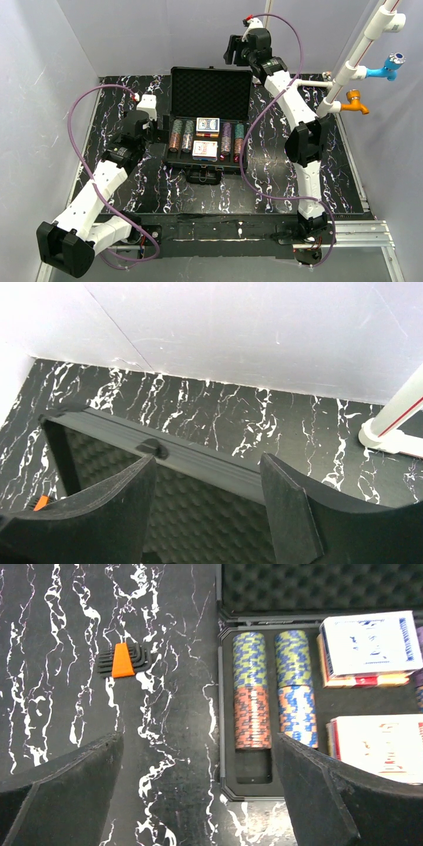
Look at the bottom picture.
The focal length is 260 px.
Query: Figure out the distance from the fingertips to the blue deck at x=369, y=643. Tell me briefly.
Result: Measured from the fingertips, the blue deck at x=369, y=643 is 9.2 inches away.
